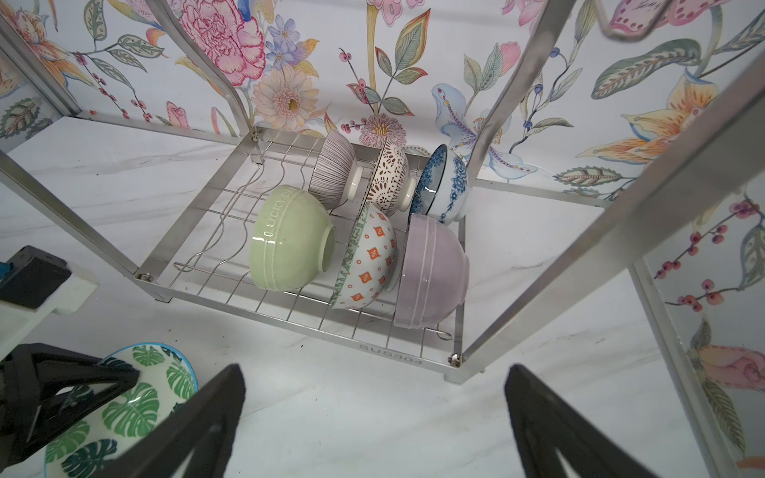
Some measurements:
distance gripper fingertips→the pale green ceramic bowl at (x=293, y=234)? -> 0.191 m.
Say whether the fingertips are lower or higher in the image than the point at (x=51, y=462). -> Higher.
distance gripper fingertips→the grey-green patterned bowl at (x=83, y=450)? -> 0.320 m.
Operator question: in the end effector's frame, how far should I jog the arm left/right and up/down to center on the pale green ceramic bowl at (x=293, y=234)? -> Left: 0.075 m / down: 0.038 m.
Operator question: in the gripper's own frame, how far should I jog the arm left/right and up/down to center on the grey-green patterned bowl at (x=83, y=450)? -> Left: 0.253 m / down: 0.185 m.
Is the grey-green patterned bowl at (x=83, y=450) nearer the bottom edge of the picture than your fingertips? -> Yes.
